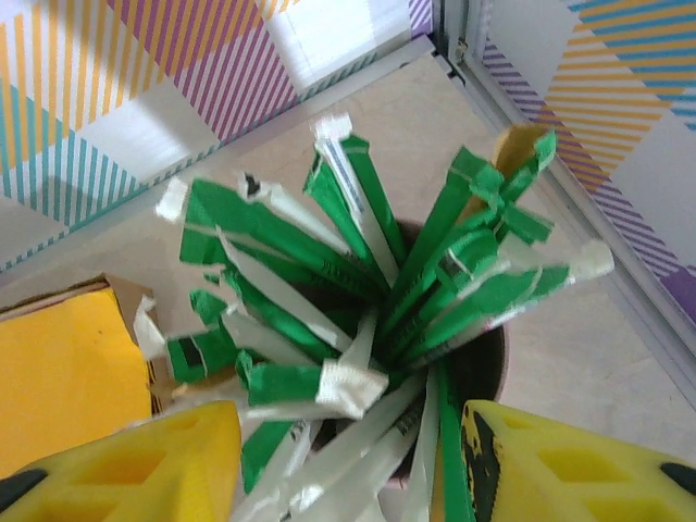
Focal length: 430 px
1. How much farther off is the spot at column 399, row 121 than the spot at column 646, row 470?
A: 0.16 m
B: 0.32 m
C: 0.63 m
B
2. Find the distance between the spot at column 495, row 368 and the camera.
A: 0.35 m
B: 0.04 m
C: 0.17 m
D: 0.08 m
C
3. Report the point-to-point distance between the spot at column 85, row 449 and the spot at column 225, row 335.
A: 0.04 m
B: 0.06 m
B
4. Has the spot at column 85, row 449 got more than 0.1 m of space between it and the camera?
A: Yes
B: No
B
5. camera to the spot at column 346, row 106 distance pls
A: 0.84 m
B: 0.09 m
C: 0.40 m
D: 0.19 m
C
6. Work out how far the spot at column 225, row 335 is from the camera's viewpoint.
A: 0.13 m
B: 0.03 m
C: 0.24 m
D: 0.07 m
A
